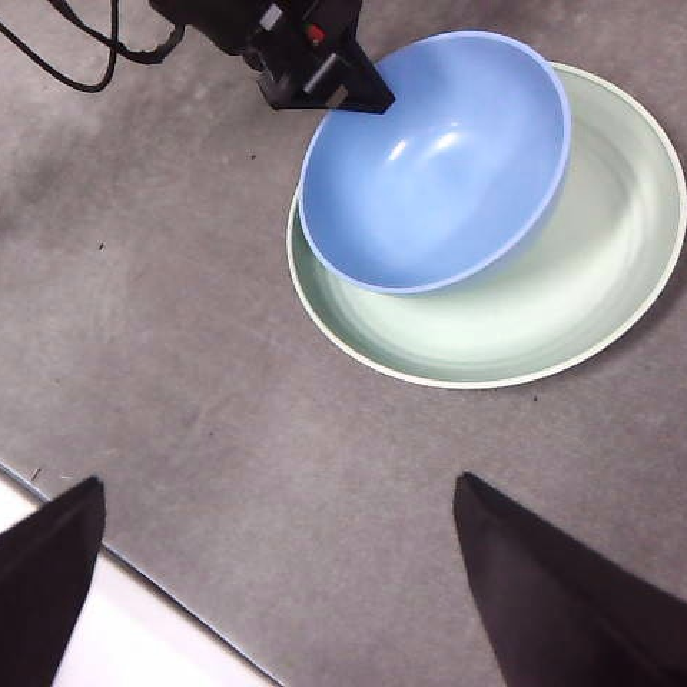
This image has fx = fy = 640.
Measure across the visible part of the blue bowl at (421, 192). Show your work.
True size ≈ 14.1 cm
Edge pixels: (331, 269), (544, 61)
Size in the image = √((544 - 331)² + (269 - 61)²) = 298 px
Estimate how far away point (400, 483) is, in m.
0.32
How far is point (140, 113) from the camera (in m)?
0.49
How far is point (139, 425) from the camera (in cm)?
38.4
